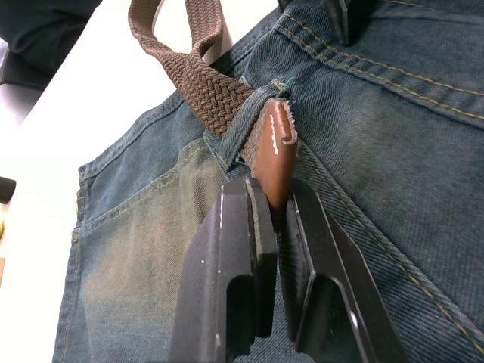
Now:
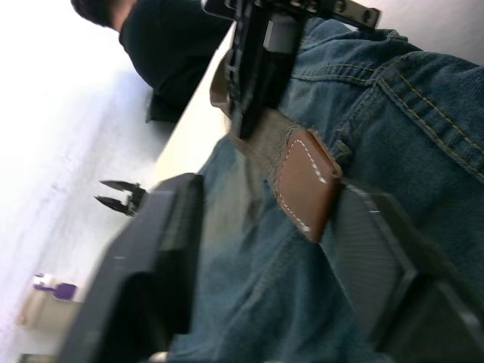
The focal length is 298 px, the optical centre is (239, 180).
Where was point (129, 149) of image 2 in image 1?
out of view
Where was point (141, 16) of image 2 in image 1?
out of view
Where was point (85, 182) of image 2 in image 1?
out of view
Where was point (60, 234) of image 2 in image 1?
out of view
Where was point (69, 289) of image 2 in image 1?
out of view
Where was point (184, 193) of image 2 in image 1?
on the gripper
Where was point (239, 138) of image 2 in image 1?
moved
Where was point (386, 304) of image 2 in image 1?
on the gripper
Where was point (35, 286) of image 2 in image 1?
out of view
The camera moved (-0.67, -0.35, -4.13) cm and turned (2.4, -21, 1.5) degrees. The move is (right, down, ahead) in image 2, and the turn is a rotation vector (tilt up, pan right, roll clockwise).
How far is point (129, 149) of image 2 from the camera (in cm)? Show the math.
Match in image 1: out of view, so can't triangulate
Depth ≈ 87.0 cm
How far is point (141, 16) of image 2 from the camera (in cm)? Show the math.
Match in image 1: out of view, so can't triangulate
Depth ≈ 83.1 cm
